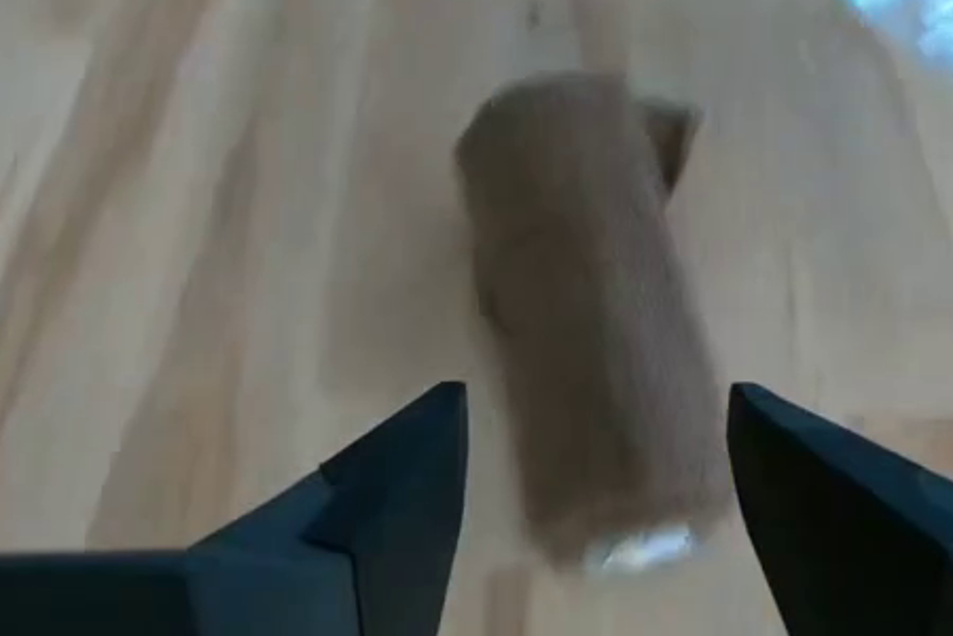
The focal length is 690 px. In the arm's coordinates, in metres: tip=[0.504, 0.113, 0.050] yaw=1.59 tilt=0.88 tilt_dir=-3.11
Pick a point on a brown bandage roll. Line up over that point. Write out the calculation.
Brown bandage roll: at (587, 395)
Going straight down, the gripper lands at: (599, 436)
Error right in the picture ≈ -0.002 m
Error up in the picture ≈ 0.008 m
Picture right, in the arm's axes = (cos(yaw), sin(yaw)) = (cos(1.59), sin(1.59)) = (-0.019, 1.000)
Picture up, in the arm's axes = (-sin(yaw), cos(yaw)) = (-1.000, -0.019)
Move = error right × picture right + error up × picture up = -0.002 × (-0.019, 1.000) + 0.008 × (-1.000, -0.019) = (-0.008, -0.002) m
Goal = tip + move = (0.504, 0.113) + (-0.008, -0.002) = (0.496, 0.111) m
Distance to move = √((-0.008)² + (-0.002)²) = 0.008 m
Lined up before moving (within 0.02 m)? 0.008 < 0.02, so yes
